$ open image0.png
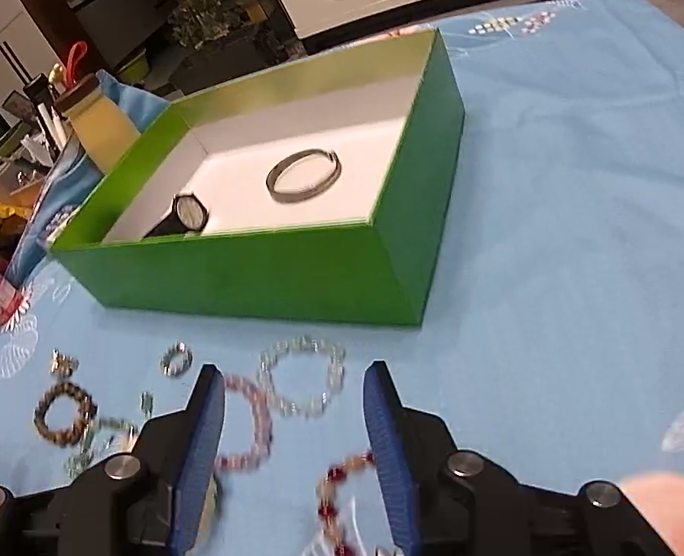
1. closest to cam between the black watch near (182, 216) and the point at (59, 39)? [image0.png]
The black watch near (182, 216).
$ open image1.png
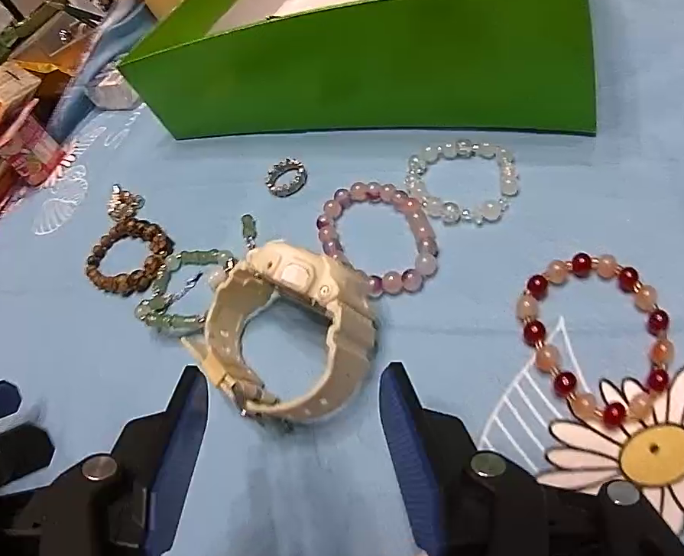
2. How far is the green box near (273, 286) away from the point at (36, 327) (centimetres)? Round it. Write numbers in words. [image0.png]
Thirty-one centimetres.
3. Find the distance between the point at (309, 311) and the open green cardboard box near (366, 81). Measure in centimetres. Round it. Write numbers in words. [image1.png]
Eleven centimetres.
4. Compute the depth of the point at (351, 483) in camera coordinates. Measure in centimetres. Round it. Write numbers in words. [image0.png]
Nineteen centimetres.
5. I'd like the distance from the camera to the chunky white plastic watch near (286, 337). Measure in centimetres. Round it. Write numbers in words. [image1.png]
Nineteen centimetres.
